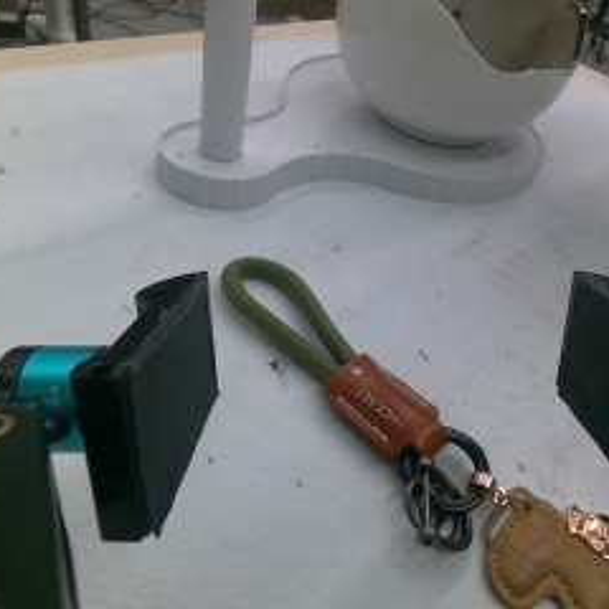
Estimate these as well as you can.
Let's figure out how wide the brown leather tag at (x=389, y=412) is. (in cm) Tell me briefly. Roughly 2.1 centimeters.
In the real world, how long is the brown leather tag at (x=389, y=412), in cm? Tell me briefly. Around 3.9 centimeters, longest side.
